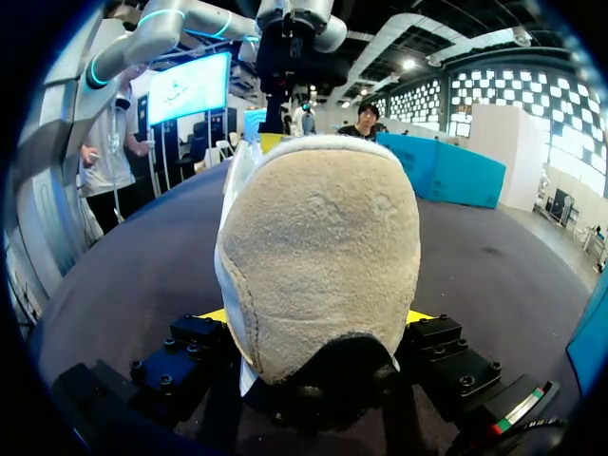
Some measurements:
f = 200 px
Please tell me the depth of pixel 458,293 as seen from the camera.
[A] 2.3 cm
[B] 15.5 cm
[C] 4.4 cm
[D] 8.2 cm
[B] 15.5 cm
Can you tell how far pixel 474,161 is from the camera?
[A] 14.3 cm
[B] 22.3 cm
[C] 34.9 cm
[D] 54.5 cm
[C] 34.9 cm
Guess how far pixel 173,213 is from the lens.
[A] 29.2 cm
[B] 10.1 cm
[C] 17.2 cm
[A] 29.2 cm
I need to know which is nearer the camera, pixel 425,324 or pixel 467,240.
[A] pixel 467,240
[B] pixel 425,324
[B] pixel 425,324
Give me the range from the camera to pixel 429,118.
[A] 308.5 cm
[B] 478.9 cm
[B] 478.9 cm
